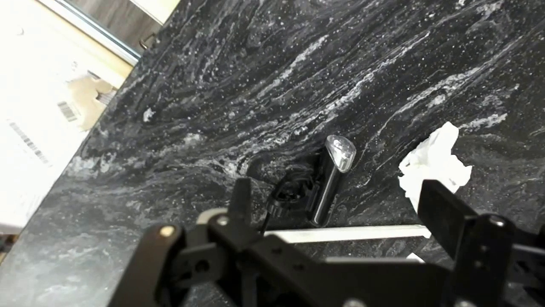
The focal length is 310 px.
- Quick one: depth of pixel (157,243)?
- It's roughly 10.0 cm from the lens.
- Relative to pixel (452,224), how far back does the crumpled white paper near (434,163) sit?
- About 18.2 cm further away.
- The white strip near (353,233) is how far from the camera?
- I'd estimate 38.5 cm.
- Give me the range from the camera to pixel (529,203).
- 43.0 cm.
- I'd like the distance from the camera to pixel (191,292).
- Estimated at 38.7 cm.
